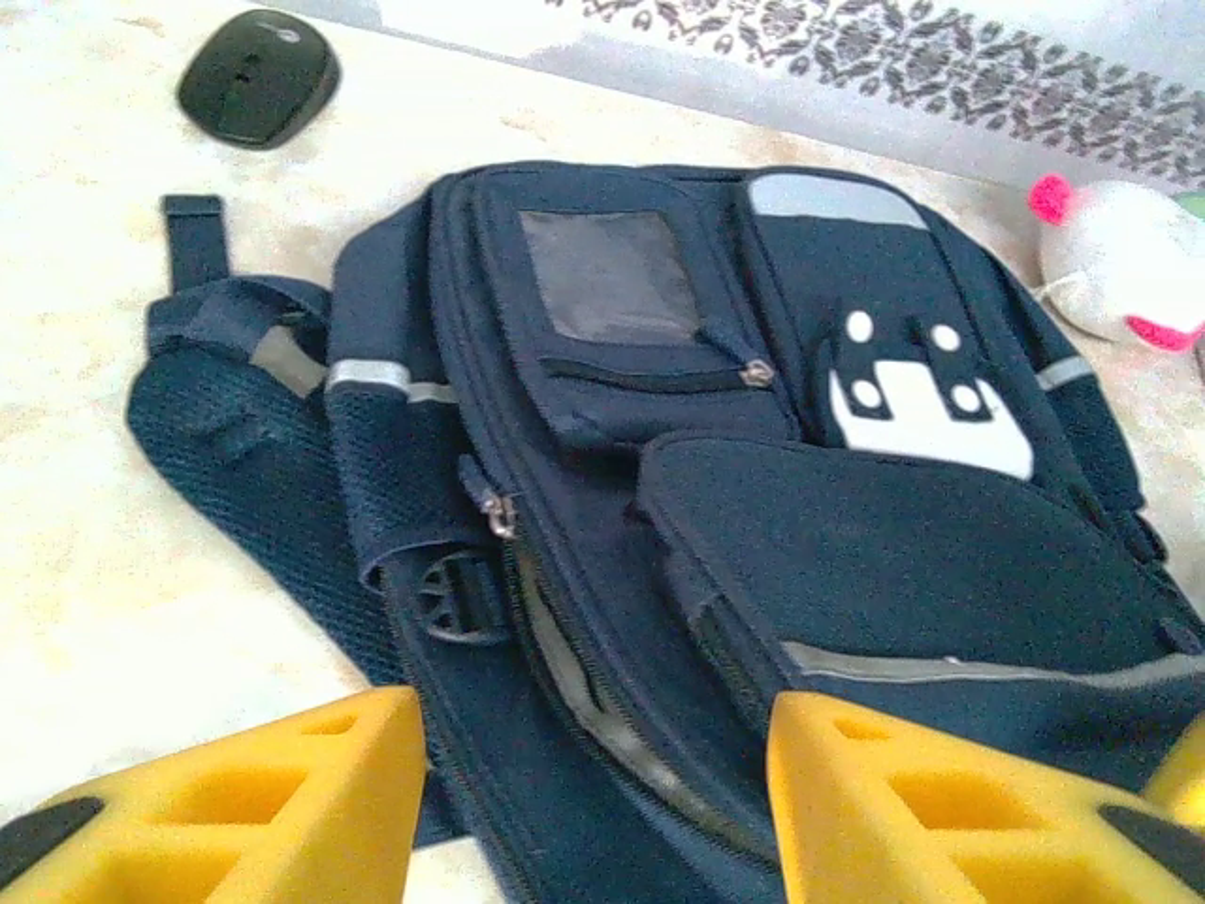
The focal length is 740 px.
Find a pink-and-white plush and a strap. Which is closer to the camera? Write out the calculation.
Pink-and-white plush: at (1123, 249), depth ≈ 47.8 cm
Strap: at (194, 215), depth ≈ 34.5 cm
Depths: 34.5 < 47.8
Closer to the camera: strap
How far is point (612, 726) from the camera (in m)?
0.215
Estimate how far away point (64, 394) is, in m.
0.287
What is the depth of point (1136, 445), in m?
0.487
